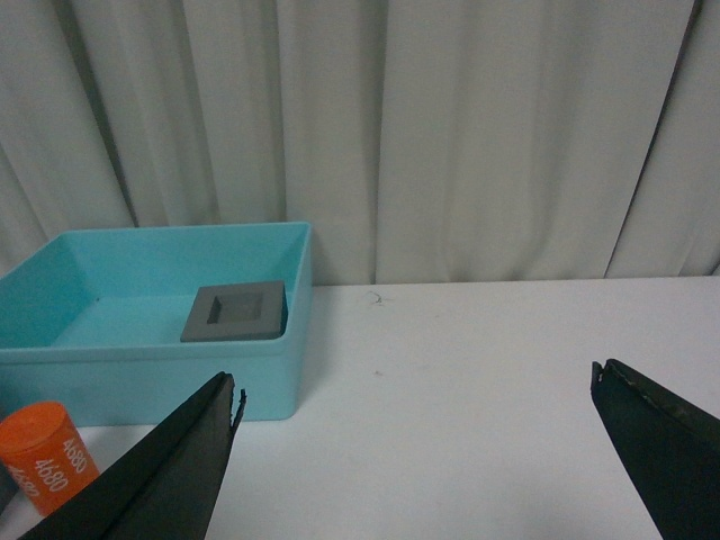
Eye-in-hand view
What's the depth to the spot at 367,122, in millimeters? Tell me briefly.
The depth of the spot at 367,122 is 503 millimeters.

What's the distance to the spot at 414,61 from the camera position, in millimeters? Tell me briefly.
In camera coordinates, the spot at 414,61 has a depth of 452 millimeters.

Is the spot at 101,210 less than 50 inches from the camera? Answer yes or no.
yes

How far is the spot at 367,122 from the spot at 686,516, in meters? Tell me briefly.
Measured in 3D, the distance from the spot at 367,122 to the spot at 686,516 is 0.480 meters.

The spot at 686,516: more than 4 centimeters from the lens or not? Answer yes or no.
yes

